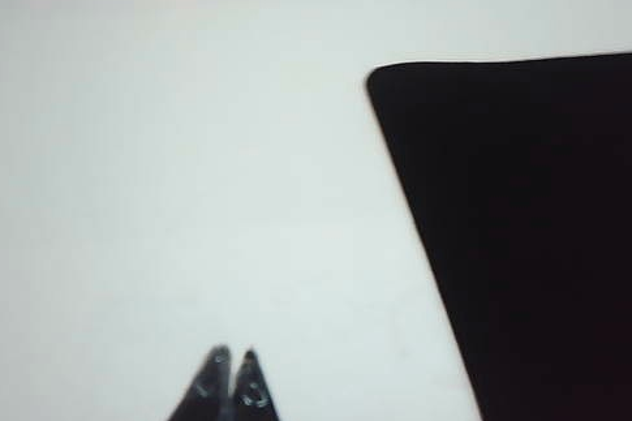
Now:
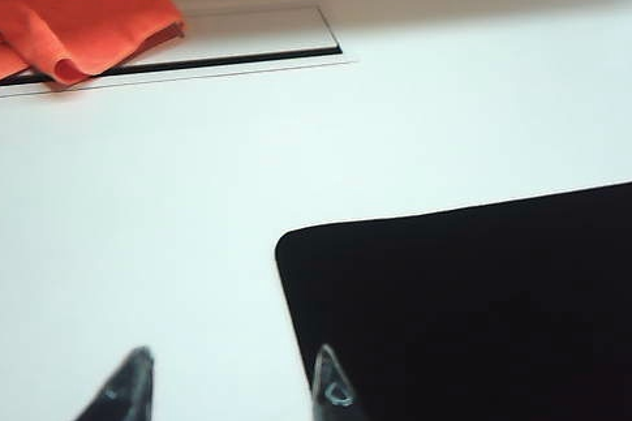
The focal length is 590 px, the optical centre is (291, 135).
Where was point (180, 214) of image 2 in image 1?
[280, 57]
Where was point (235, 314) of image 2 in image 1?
[330, 122]
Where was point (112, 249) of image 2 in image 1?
[222, 77]
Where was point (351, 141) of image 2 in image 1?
[440, 12]
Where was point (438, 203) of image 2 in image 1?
[525, 55]
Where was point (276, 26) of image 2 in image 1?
out of view
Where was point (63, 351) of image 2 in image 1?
[181, 138]
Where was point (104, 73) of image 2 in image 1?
out of view
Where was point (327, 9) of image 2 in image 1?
out of view
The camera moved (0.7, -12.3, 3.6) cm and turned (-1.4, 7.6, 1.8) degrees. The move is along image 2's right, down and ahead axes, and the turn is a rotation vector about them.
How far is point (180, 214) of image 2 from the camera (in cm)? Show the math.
Same point in image 1: (280, 57)
Lens distortion: small
With the camera's turn undone = (280, 57) rotated by (1.4, -7.6, -1.8) degrees = (198, 43)
Parallax in y = 43 − 214 = -171 px
Pixels from centre = 43 − 135 = -92 px
Depth = (focal length × move down − pixels from centre × move ahead) ÷ parallax = (590 × (-12.3) − (-92) × 3.6) ÷ (-171) = (-7257 − (-331.2)) ÷ (-171) = -6925.8 ÷ (-171) = 40.5 cm
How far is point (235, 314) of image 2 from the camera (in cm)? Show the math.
Same point in image 1: (330, 122)
Lens distortion: small
With the camera's turn undone = (330, 122) rotated by (1.4, -7.6, -1.8) degrees = (251, 108)
Parallax in y = 108 − 314 = -206 px
Pixels from centre = 108 − 135 = -27 px
Depth = (focal length × move down − pixels from centre × move ahead) ÷ parallax = (590 × (-12.3) − (-27) × 3.6) ÷ (-206) = (-7257 − (-97.2)) ÷ (-206) = -7159.8 ÷ (-206) = 34.8 cm
